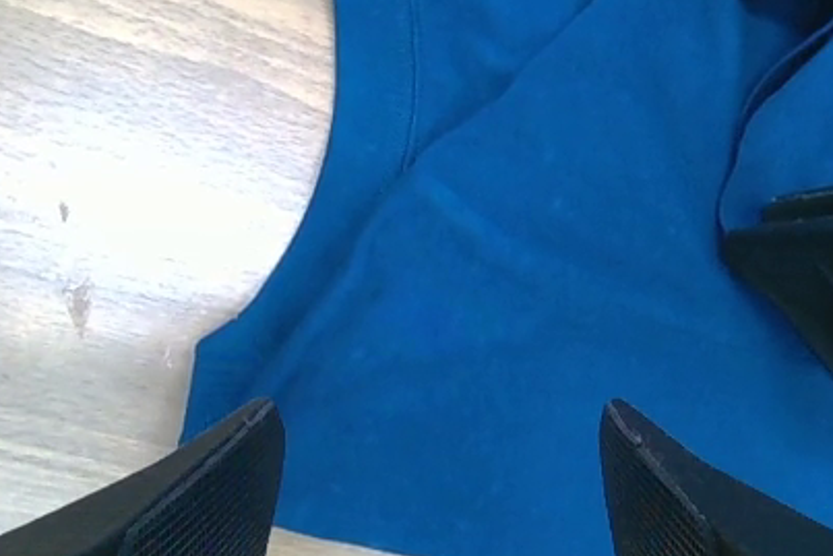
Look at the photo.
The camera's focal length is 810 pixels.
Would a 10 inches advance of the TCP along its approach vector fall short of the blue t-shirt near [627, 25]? no
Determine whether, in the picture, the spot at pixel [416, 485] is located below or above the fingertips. below
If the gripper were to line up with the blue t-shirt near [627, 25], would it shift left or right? right
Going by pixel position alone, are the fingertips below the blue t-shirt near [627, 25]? yes
